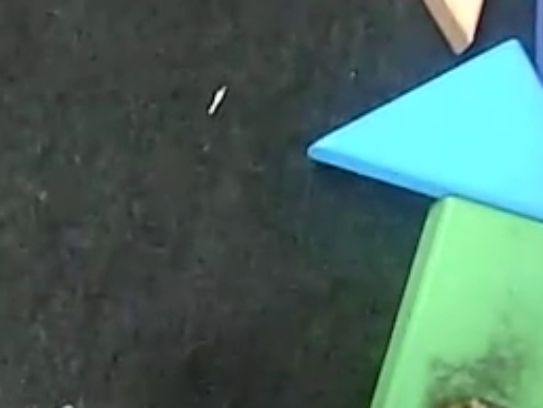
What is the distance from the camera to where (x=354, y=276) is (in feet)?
0.481

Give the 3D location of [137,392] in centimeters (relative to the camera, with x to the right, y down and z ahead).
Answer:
(-2.0, 2.8, 14.1)

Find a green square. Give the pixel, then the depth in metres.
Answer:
(531, 335), 0.140 metres

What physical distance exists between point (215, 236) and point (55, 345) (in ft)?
0.096

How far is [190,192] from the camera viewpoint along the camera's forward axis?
5.70 inches

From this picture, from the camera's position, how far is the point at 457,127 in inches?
5.58

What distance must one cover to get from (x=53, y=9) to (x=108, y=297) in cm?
4.5

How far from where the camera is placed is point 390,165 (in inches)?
5.51

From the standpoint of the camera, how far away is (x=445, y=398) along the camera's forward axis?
137 mm

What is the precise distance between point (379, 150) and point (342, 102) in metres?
0.013

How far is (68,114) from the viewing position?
144 mm

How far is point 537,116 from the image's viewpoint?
0.144 meters

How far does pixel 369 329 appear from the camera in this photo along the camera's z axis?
0.146 m

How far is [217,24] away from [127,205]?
3.1 centimetres

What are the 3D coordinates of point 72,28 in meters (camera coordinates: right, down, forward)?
(-0.030, -0.027, 0.146)
